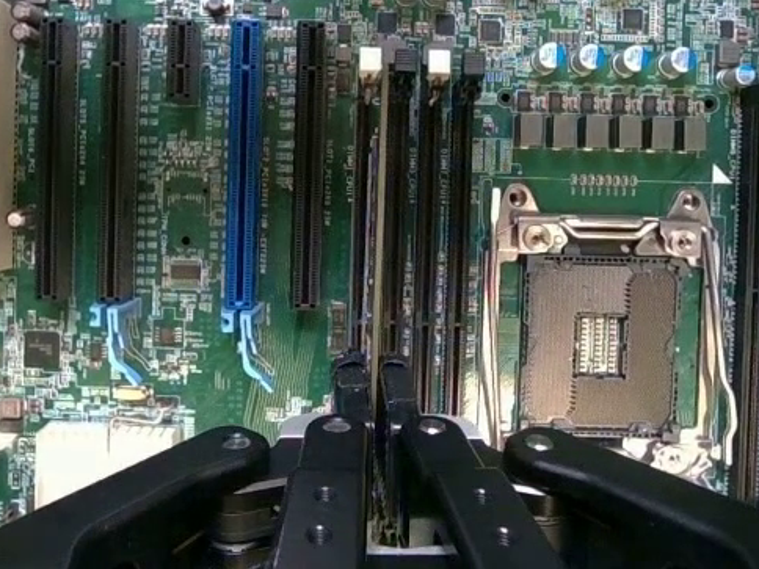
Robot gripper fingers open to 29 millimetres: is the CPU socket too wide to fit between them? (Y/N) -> Y
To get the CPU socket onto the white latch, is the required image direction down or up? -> up
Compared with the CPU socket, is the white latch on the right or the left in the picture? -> left
